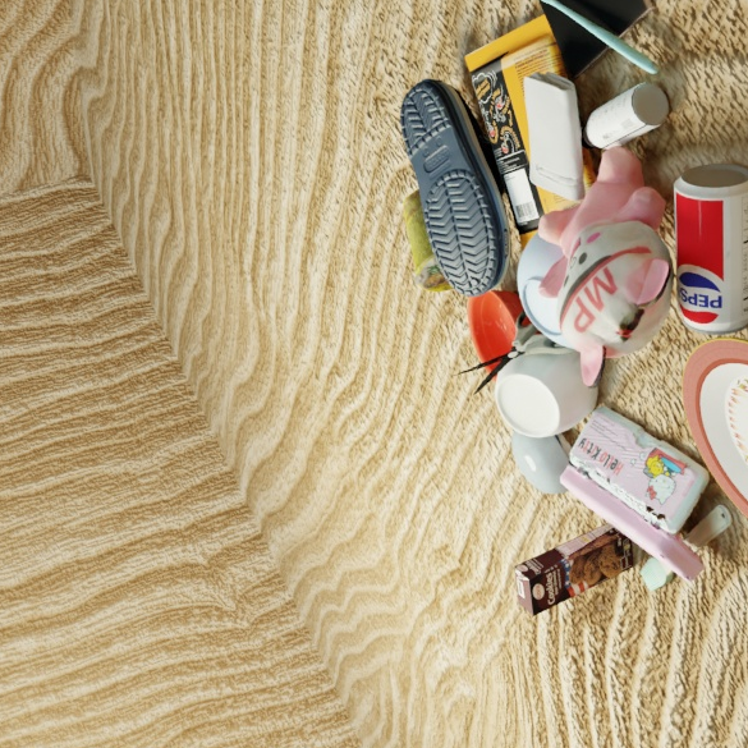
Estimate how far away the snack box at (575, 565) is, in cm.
134.5
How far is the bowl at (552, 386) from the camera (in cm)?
131.4
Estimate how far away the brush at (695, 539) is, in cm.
125.4
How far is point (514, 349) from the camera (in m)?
1.28
